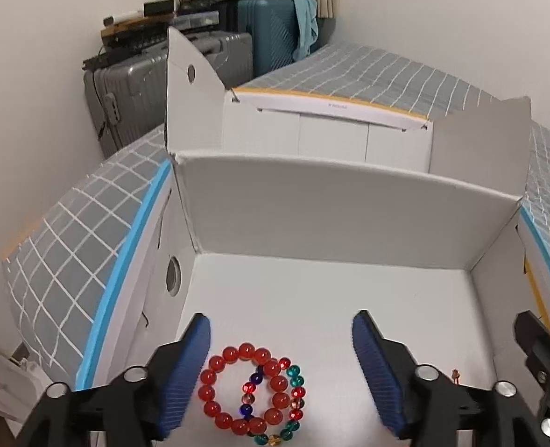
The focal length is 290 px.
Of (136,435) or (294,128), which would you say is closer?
(136,435)

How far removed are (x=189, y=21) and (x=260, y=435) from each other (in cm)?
89.0

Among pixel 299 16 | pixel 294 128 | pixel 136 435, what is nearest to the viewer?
pixel 136 435

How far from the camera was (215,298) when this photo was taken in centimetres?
26.2

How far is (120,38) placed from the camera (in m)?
0.529

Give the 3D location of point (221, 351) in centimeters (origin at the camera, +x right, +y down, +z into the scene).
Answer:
(-4.7, 10.9, 22.8)

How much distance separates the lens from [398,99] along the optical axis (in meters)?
0.735

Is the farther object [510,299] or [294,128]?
[294,128]

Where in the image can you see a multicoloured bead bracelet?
(285, 402)

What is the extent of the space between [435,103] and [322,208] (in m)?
0.771

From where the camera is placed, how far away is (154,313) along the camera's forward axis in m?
0.189

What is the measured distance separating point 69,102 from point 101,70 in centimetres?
16.6

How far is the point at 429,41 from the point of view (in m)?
0.858

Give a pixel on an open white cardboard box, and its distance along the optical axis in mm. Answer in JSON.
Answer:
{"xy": [329, 204], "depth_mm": 242}

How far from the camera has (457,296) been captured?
270 mm

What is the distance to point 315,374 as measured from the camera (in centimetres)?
21.5

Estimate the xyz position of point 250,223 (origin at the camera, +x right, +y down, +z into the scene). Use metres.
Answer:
(-0.022, 0.000, 0.263)

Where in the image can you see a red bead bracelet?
(243, 393)

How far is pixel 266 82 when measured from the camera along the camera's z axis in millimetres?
733

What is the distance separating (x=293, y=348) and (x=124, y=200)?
28.0cm
